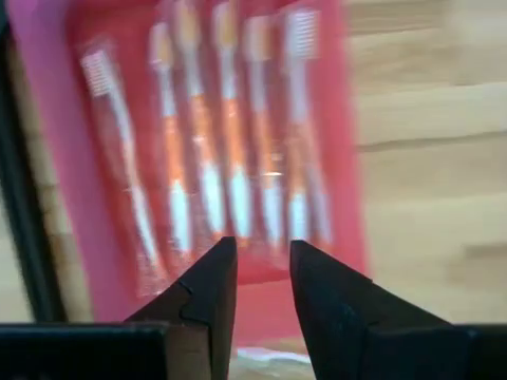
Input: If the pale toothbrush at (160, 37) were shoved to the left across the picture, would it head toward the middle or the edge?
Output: The edge.
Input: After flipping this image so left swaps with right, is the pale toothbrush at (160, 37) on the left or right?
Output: Right.
